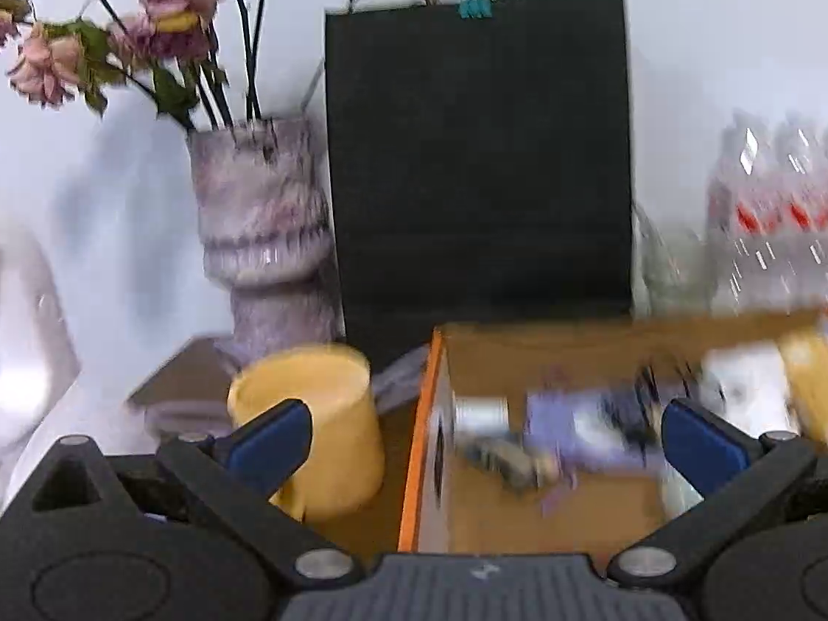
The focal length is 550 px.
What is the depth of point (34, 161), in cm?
57.7
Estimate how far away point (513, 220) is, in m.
0.45
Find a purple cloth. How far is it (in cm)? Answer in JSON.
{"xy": [560, 421], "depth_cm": 36.8}
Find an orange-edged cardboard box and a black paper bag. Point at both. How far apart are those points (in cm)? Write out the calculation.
Orange-edged cardboard box: pixel (429, 438), depth: about 29.2 cm
Black paper bag: pixel (480, 149), depth: about 43.6 cm
Gap in the image plane: about 19.1 cm
Depth gap = 43.6 - 29.2 = 14.4 cm
Distance = sqrt(gap in the image plane^2 + depth gap^2) = sqrt(19.1^2 + 14.4^2) = 23.9 cm
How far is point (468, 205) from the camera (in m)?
0.45
